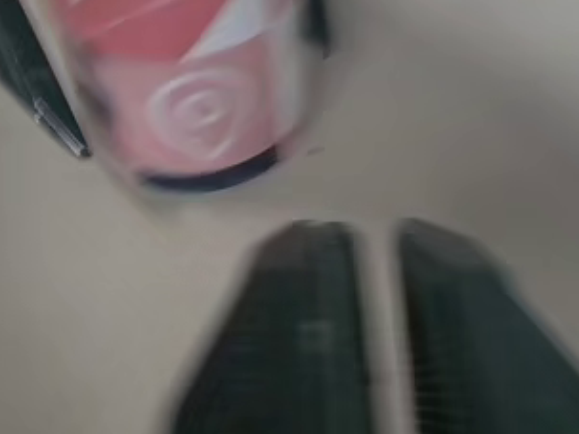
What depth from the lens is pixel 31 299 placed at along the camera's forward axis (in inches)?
6.35

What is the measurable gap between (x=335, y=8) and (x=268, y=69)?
0.072 metres

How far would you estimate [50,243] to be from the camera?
0.563 feet

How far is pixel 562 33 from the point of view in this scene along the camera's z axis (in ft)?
0.698

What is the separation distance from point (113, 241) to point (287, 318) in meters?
0.106

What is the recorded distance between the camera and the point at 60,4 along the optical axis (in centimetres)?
14.4

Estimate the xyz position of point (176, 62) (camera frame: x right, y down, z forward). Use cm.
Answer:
(-2.3, -3.1, 15.0)

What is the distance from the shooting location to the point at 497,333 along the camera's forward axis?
0.071 m

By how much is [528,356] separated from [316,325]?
0.020 m

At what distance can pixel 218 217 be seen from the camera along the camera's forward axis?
0.176 m

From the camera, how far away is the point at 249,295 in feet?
0.255

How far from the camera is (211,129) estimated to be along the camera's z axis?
16.4cm

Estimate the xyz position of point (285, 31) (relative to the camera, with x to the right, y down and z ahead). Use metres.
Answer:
(-0.001, -0.040, 0.159)

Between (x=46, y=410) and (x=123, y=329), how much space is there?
2.1cm

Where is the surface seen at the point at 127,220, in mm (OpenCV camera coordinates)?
(-38, 1, 175)

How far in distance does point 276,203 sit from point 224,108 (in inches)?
1.13

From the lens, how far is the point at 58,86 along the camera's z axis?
182 millimetres
